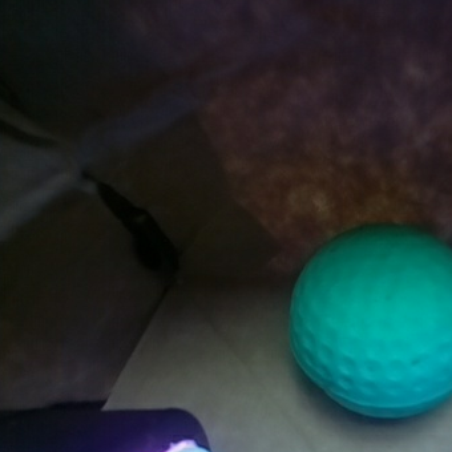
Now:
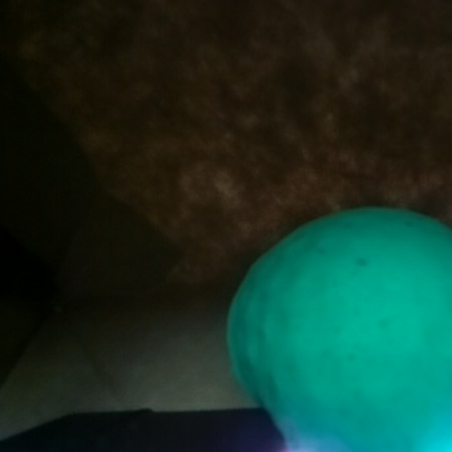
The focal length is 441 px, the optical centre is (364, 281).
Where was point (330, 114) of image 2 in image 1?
[405, 161]
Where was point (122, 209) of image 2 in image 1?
[242, 213]
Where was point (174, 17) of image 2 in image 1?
[311, 90]
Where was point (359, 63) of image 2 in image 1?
[432, 130]
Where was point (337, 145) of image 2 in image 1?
[406, 181]
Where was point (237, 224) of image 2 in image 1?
[324, 230]
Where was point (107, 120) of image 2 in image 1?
[247, 151]
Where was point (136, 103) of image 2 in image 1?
[270, 142]
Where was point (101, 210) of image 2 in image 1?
[226, 213]
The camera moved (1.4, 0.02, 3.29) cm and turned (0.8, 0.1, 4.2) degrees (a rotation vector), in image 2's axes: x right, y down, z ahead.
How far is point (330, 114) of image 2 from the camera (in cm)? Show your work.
In image 1: (405, 161)
Lens distortion: small
Corrected for the turn = (405, 161) rotated by (-0.8, -0.1, -4.2) degrees = (395, 165)
Parallax in x = 395 - 330 = 65 px
Pixels from centre = 395 - 364 = 31 px
Depth = (focal length * move right - pixels from centre * move ahead) / parallax = (441 * 1.4 - 31 * 3.29) / 65 = (617.4 - 101.99) / 65 = 515.41 / 65 = 7.9 cm
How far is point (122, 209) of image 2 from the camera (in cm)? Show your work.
In image 1: (242, 213)
Lens distortion: too large to triangulate
Estimated depth ≈ 8.7 cm
